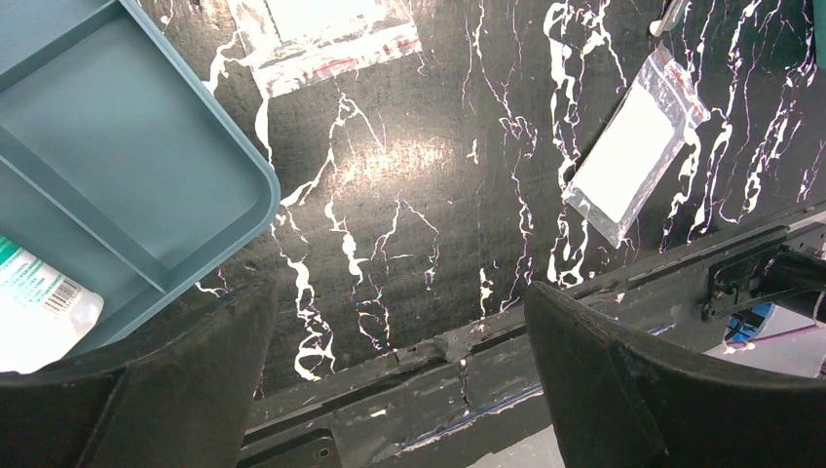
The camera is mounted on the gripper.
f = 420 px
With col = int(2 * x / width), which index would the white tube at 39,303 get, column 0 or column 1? column 0
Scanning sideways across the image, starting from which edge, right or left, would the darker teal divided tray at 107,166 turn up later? right
